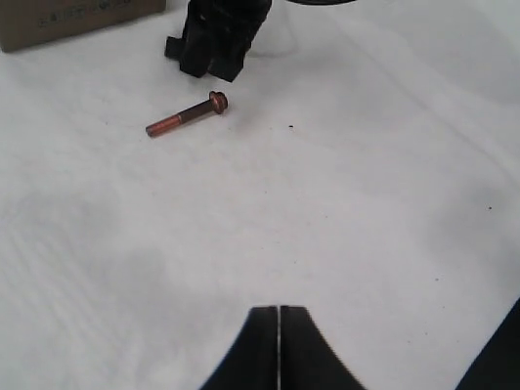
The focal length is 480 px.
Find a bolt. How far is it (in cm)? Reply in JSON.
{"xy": [189, 113], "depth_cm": 42.2}
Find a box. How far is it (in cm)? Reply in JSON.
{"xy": [67, 20], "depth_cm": 42.1}
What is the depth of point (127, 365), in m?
0.331
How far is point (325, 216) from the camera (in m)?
0.422
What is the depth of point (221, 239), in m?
0.388
